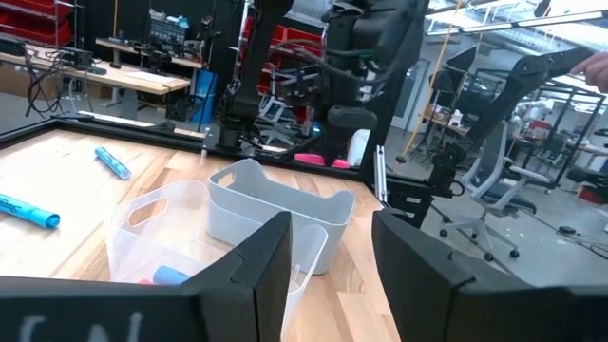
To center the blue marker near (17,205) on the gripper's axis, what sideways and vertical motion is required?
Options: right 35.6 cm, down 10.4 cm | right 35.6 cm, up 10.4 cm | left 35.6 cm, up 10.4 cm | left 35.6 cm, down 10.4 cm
left 35.6 cm, down 10.4 cm
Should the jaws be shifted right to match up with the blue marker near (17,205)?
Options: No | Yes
No
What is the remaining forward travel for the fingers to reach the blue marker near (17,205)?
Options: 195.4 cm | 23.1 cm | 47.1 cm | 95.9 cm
23.1 cm
